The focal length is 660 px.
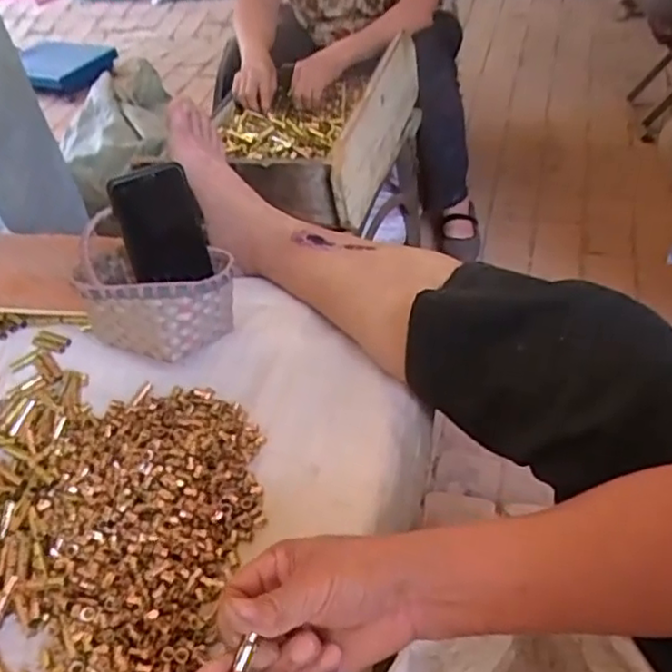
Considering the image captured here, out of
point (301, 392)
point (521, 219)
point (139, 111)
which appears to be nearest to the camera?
point (301, 392)

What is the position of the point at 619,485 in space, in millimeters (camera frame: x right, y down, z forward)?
(182, 96, 421)

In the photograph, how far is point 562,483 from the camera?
51.7 centimetres

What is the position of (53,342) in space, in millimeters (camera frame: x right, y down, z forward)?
(-309, 7, 719)

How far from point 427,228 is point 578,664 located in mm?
1217

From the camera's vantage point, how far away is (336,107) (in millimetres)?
1272

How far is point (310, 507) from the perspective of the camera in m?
0.537

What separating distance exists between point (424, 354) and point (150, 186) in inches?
11.70

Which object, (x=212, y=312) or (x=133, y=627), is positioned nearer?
(x=133, y=627)

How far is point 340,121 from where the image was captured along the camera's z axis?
4.098ft

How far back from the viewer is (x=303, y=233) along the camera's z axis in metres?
0.722

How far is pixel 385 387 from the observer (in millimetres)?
622

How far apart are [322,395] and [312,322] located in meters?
0.096

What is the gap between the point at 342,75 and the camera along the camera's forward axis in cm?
128.7

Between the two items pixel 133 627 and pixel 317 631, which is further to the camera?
pixel 133 627

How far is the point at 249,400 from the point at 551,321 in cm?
28.6

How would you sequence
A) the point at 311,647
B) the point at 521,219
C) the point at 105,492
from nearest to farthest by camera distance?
1. the point at 311,647
2. the point at 105,492
3. the point at 521,219

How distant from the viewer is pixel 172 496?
0.542 meters

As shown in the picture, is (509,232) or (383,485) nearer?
(383,485)

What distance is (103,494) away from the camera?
1.799 feet

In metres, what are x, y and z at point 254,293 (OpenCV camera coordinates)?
(-0.093, -0.048, 0.754)

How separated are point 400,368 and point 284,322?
0.140 meters

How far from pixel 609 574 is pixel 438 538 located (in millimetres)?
102
